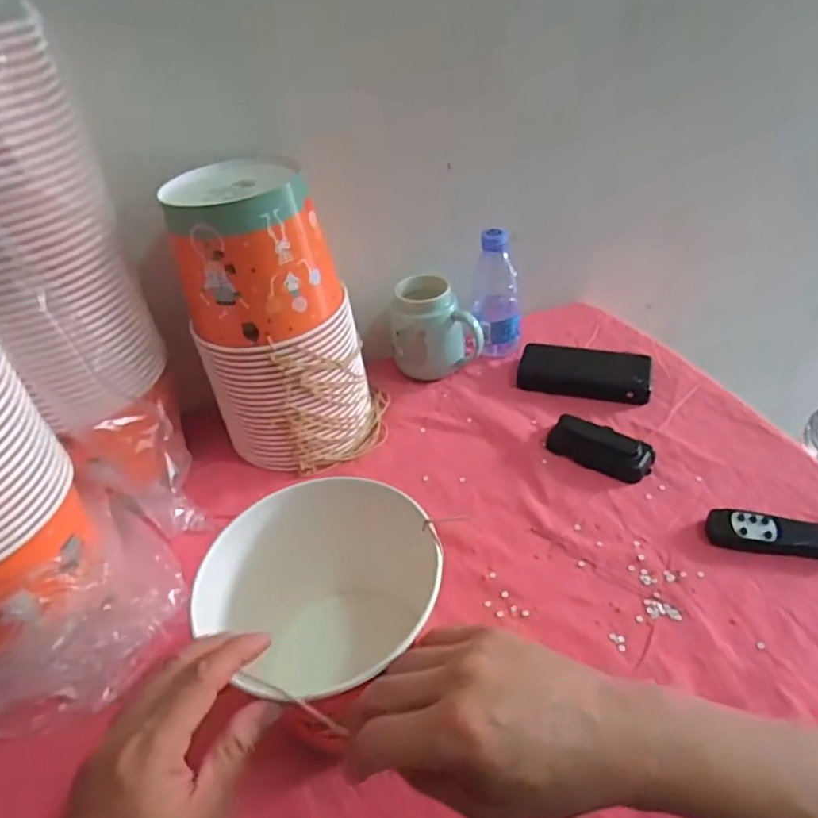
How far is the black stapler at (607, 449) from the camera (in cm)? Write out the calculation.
Edge pixels: (551, 429), (652, 469)
Actual span ~ 11.4 cm
Span in pixels = sqrt((652 - 551)**2 + (469 - 429)**2) = 109 px
Focal length ~ 600 px
Distance = focal length * actual span / span in pixels = 600 * 11.4 / 109 = 62.8 cm
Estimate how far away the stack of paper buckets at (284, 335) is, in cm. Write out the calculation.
Edge pixels: (212, 163), (323, 469)
Actual span ~ 33.2 cm
Span in pixels = sqrt((323 - 212)**2 + (469 - 163)**2) = 326 px
Distance = focal length * actual span / span in pixels = 600 * 33.2 / 326 = 61.1 cm
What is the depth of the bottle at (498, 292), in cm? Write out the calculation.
Edge pixels: (496, 228), (495, 358)
Actual span ~ 16.4 cm
Span in pixels = sqrt((496 - 495)**2 + (358 - 228)**2) = 130 px
Distance = focal length * actual span / span in pixels = 600 * 16.4 / 130 = 75.7 cm
